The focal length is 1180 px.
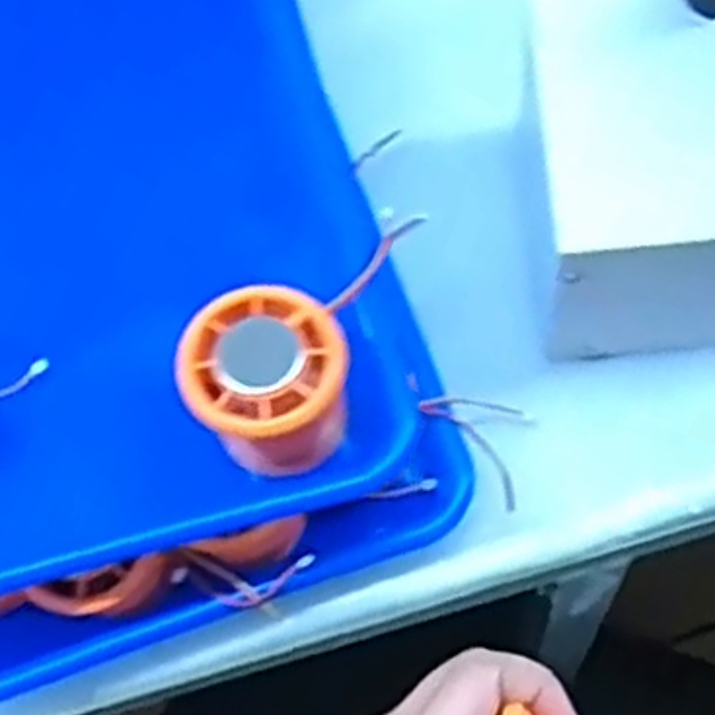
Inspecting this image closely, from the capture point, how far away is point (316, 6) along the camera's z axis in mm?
613

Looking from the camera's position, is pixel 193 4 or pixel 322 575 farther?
pixel 193 4

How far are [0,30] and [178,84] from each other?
3.03 inches

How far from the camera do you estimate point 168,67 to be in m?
0.54

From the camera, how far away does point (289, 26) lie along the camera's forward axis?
546mm

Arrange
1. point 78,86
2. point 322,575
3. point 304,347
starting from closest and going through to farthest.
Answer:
point 304,347, point 322,575, point 78,86

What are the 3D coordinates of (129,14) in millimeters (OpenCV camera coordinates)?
(-96, -146, 543)

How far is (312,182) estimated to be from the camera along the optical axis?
1.716 ft

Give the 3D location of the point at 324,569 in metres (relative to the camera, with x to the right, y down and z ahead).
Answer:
(-0.013, 0.087, 0.483)

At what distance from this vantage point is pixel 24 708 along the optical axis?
0.51 metres

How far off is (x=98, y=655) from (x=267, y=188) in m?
0.21

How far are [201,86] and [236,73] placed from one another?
1.6 centimetres

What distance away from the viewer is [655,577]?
0.94 meters

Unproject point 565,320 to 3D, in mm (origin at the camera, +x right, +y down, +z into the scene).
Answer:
(89, -16, 501)

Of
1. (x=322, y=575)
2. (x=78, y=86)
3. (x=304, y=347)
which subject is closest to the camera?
(x=304, y=347)

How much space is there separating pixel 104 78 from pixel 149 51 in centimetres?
2.3

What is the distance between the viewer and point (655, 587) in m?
0.95

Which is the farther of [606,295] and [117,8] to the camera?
[117,8]

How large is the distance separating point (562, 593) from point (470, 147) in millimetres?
245

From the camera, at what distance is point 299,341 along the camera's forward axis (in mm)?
429

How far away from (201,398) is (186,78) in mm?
173

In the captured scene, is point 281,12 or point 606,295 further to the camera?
point 281,12

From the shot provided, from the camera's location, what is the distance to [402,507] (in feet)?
1.68
